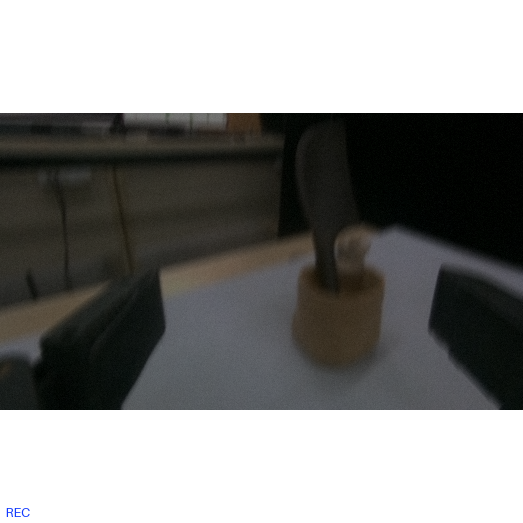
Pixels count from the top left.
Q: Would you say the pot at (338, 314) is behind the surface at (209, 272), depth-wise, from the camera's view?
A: Nope.
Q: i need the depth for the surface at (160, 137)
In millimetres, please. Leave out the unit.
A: 1341
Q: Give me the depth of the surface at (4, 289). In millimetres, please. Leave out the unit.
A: 1299
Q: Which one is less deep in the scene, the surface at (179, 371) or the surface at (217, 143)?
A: surface at (179, 371)
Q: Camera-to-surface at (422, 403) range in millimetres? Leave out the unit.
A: 226
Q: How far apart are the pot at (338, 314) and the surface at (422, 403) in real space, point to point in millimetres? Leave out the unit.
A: 101
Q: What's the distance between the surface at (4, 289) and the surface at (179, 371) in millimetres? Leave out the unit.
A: 1511
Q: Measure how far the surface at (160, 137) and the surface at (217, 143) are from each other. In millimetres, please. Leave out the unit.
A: 265
